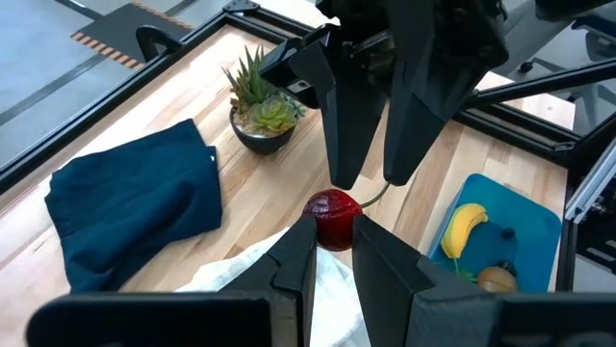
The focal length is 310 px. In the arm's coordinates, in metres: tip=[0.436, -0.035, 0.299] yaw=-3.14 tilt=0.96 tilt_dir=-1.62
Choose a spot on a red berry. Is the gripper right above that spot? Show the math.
Red berry: at (335, 214)
Going straight down, the gripper lands at: (338, 230)
Error right in the picture ≈ -0.001 m
Error up in the picture ≈ 0.004 m
Picture right, in the arm's axes = (cos(yaw), sin(yaw)) = (cos(-3.14), sin(-3.14)) = (-1.000, -0.002)
Picture up, in the arm's axes = (-sin(yaw), cos(yaw)) = (0.002, -1.000)
Move = error right × picture right + error up × picture up = -0.001 × (-1.000, -0.002) + 0.004 × (0.002, -1.000) = (0.001, -0.004) m
Target = tip + move = (0.436, -0.035) + (0.001, -0.004) = (0.437, -0.039) m
Distance to move = √(0.001² + (-0.004)²) = 0.004 m
Lined up (within 0.02 m)? 0.004 < 0.02, so yes
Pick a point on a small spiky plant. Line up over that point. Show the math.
Small spiky plant: at (262, 106)
Going straight down, the gripper lands at: (338, 230)
Error right in the picture ≈ -0.064 m
Error up in the picture ≈ 0.299 m
Picture right, in the arm's axes = (cos(yaw), sin(yaw)) = (cos(-3.14), sin(-3.14)) = (-1.000, -0.002)
Picture up, in the arm's axes = (-sin(yaw), cos(yaw)) = (0.002, -1.000)
Move = error right × picture right + error up × picture up = -0.064 × (-1.000, -0.002) + 0.299 × (0.002, -1.000) = (0.065, -0.299) m
Target = tip + move = (0.436, -0.035) + (0.065, -0.299) = (0.501, -0.334) m
Distance to move = √(0.065² + (-0.299)²) = 0.306 m
Already lined up (within 0.02 m)? 0.306 ≥ 0.02, so no
